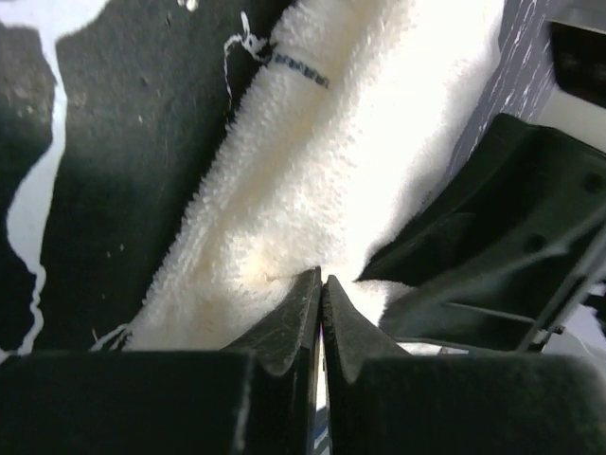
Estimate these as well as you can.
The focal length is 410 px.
For this image, determine the depth of point column 55, row 270. -> 8.1 centimetres.
Which is the more distant of point column 597, row 155 and point column 581, row 106? -> Point column 581, row 106.
Estimate the true distance between point column 569, row 304 and point column 569, row 227. -> 4.9 centimetres.
From this vantage point, how far off is point column 569, row 227? -> 16.1 centimetres.
From the camera, how far is point column 569, row 304? -> 18.8 centimetres.
